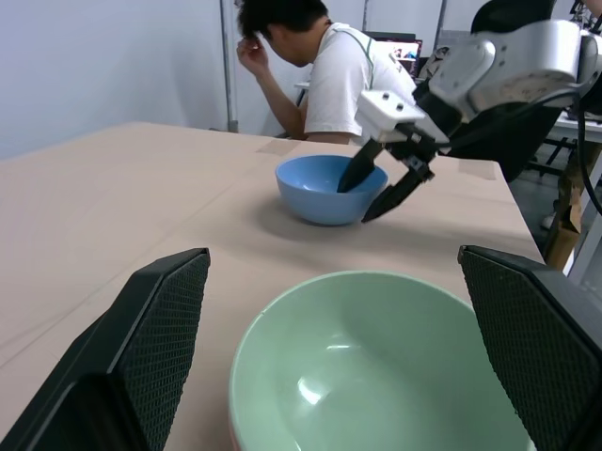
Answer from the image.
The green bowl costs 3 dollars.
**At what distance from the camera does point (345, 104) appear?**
approx. 35.6in

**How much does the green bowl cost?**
3 dollars

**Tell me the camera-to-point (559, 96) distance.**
approx. 11.8in

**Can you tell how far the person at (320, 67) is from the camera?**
approx. 36.1in

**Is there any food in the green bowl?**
No

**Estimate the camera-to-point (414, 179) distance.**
approx. 14.7in

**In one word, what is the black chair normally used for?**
Sitting

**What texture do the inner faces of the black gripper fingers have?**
Fine textured grid

